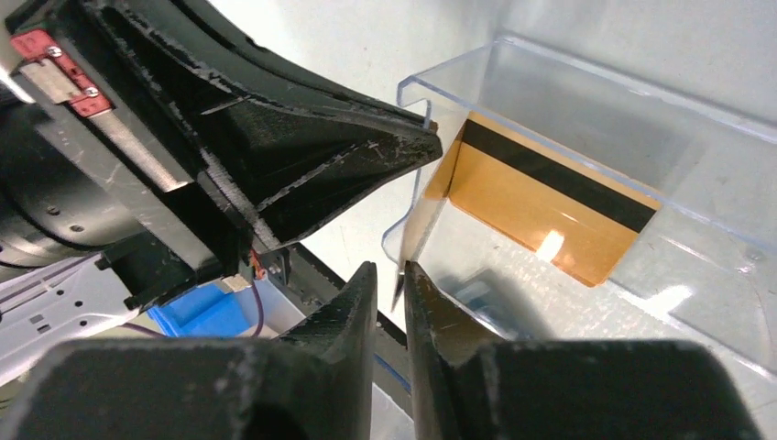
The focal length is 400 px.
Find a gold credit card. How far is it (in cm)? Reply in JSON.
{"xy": [570, 213], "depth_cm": 16.9}
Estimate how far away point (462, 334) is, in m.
0.079
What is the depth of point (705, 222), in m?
0.151
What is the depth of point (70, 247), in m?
0.135
